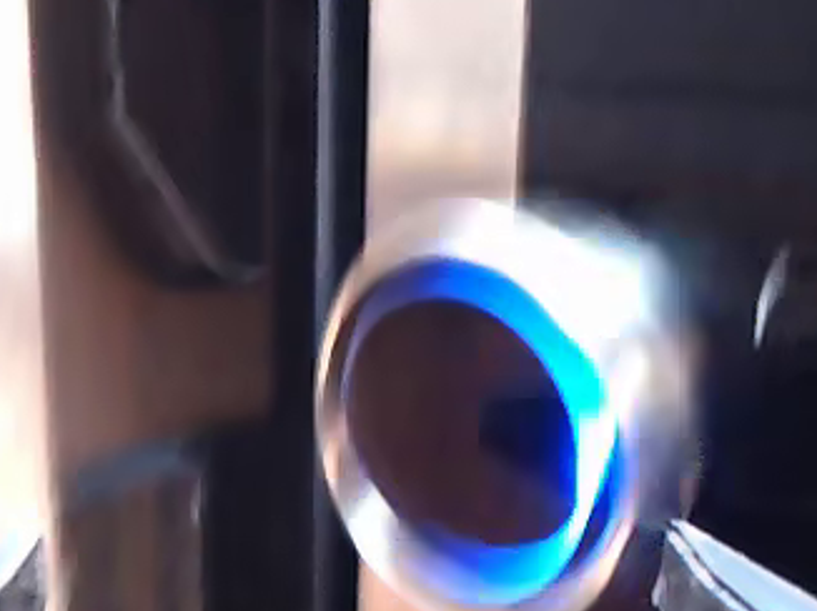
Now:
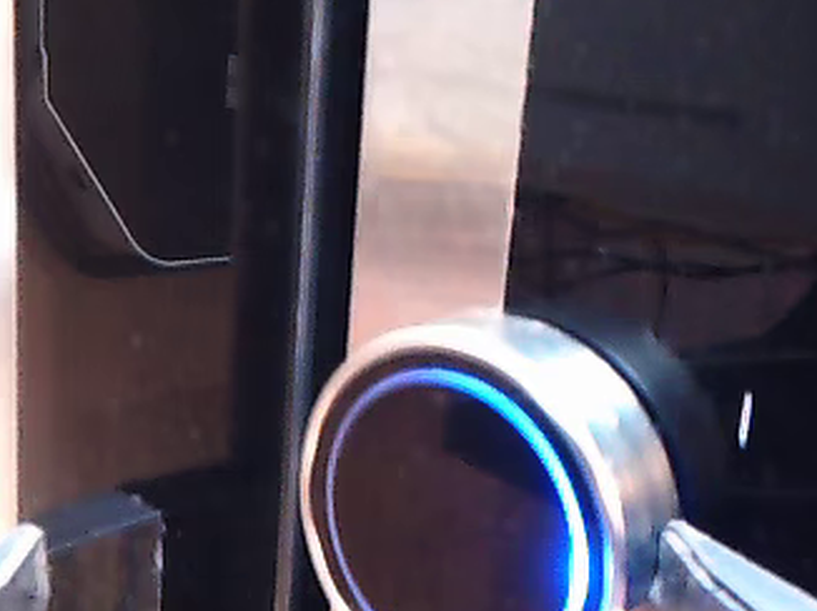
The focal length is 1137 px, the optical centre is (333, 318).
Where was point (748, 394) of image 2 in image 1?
[765, 280]
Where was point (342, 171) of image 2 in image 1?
[354, 93]
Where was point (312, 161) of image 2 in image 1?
[325, 86]
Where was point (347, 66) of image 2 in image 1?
out of view
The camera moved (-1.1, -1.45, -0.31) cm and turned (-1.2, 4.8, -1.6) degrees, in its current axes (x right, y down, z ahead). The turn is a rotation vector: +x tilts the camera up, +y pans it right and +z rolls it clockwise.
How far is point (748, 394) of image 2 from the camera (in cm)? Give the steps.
Same point in image 1: (765, 280)
Lens distortion: small
With the camera's turn undone = (765, 280) rotated by (1.2, -4.8, 1.6) degrees = (661, 268)
Shift in y = 268 − 394 = -126 px
Pixels from centre = 268 − 318 = -50 px
Depth = (focal length × move down − pixels from centre × move ahead) / shift = (1137 × (-1.45) − (-50) × (-0.31)) / (-126) = (-1648.65 − 15.5) / (-126) = -1664.15 / (-126) = 13.2 cm
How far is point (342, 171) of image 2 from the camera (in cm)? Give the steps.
Same point in image 1: (354, 93)
Lens distortion: small
With the camera's turn undone = (354, 93) rotated by (1.2, -4.8, 1.6) degrees = (265, 67)
Shift in y = 67 − 171 = -104 px
Pixels from centre = 67 − 318 = -251 px
Depth = (focal length × move down − pixels from centre × move ahead) / shift = (1137 × (-1.45) − (-251) × (-0.31)) / (-104) = (-1648.65 − 77.81) / (-104) = -1726.46 / (-104) = 16.6 cm
